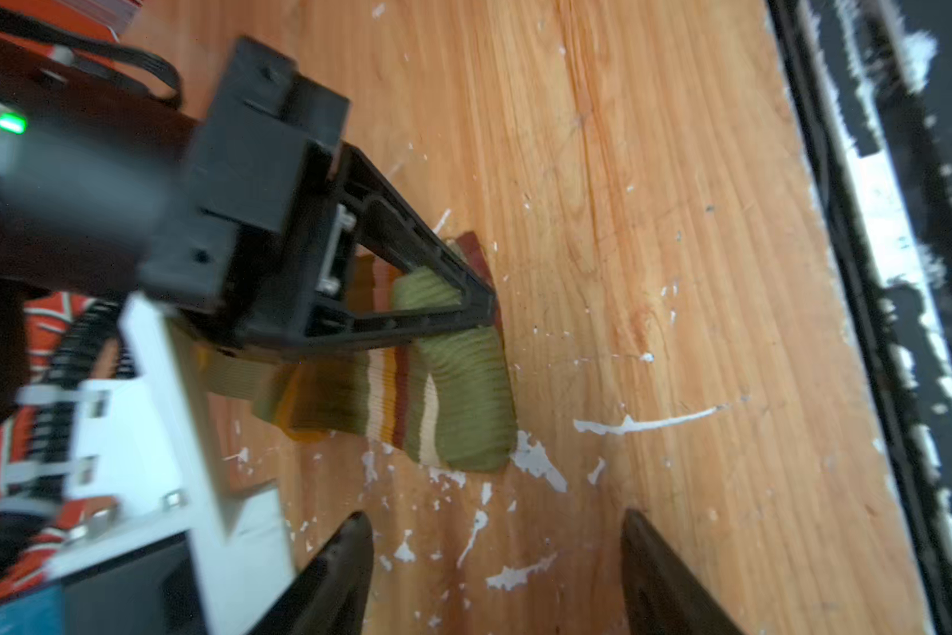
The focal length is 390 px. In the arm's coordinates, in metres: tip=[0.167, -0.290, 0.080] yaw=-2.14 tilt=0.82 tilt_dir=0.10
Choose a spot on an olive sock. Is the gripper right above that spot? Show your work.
Olive sock: at (467, 397)
Where the gripper would land: (582, 474)
Offset right in the image ≈ -0.037 m
Offset up in the image ≈ 0.027 m
Image right, in the arm's axes = (cos(yaw), sin(yaw)) = (cos(-2.14), sin(-2.14)) = (-0.539, -0.842)
Image up, in the arm's axes = (-sin(yaw), cos(yaw)) = (0.842, -0.539)
Move = offset right × image right + offset up × image up = -0.037 × (-0.539, -0.842) + 0.027 × (0.842, -0.539) = (0.043, 0.017) m
Target = tip + move = (0.167, -0.290) + (0.043, 0.017) = (0.210, -0.273) m
Length of the move = √(0.043² + 0.017²) = 0.046 m
Lined up (within 0.02 m)? 0.046 ≥ 0.02, so no
